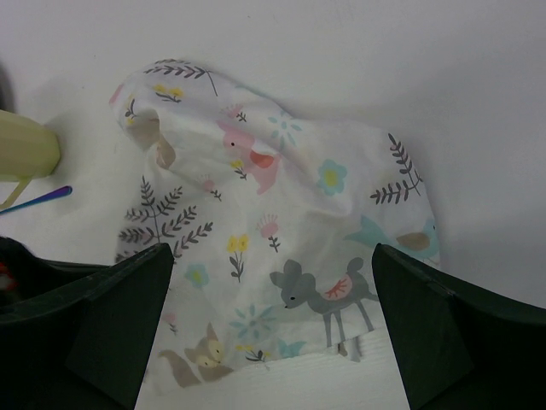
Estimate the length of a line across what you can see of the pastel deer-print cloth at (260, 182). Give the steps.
True size ≈ 25.2 cm
Opposite edges: (237, 84), (302, 354)
Size in the image = √((302 − 237)² + (354 − 84)²) = 278 px
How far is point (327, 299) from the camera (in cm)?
26.7
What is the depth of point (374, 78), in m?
0.286
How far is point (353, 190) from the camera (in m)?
0.245
